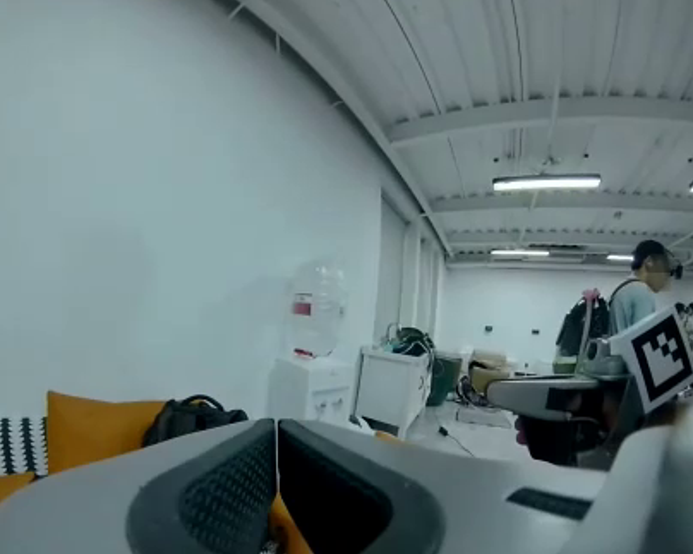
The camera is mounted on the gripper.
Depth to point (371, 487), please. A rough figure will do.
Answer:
6 cm
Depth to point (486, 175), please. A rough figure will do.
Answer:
291 cm
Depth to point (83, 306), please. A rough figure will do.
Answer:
48 cm
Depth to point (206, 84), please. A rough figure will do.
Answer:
84 cm
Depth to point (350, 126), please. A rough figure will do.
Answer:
197 cm
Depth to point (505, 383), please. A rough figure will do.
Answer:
22 cm
